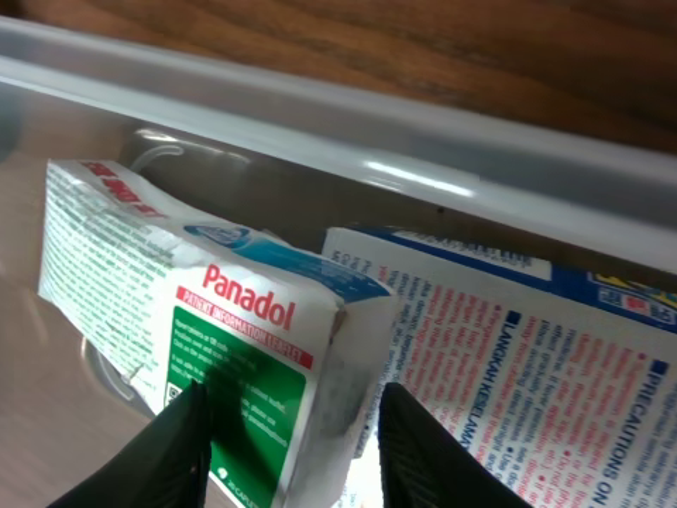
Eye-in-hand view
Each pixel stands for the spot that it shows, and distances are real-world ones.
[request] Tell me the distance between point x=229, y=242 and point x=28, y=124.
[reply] Around 138mm, point to point.
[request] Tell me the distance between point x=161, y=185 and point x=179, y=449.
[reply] Around 107mm, point to point.
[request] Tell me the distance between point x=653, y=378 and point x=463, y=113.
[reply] Around 75mm, point to point.
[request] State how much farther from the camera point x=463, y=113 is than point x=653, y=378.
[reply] 36mm more distance.
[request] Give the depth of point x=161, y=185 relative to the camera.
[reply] 158mm from the camera.
